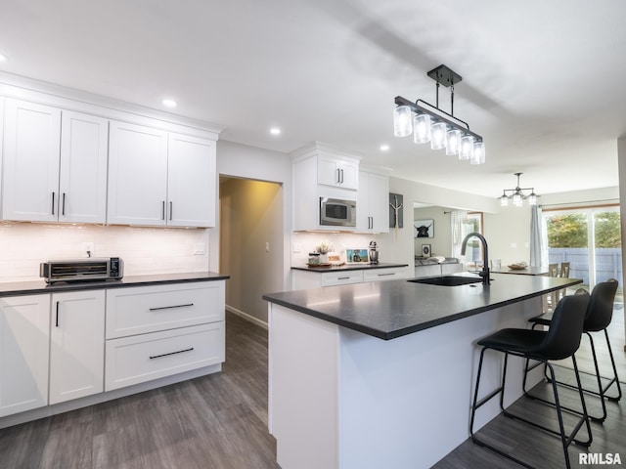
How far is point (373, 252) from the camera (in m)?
4.695
